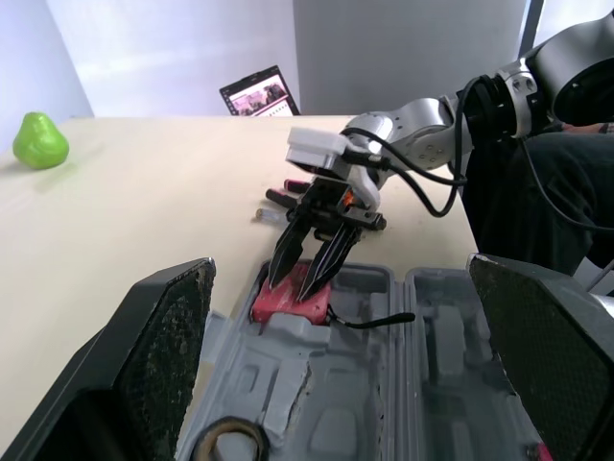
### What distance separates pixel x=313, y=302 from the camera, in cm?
29.9 cm

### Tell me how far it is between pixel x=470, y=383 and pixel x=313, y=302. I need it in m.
0.124 m

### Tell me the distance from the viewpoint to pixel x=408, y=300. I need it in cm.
30.2 cm

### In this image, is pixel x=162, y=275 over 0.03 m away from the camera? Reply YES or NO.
YES

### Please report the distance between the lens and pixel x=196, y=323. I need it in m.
0.088 m

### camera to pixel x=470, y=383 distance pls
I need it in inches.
9.3 in

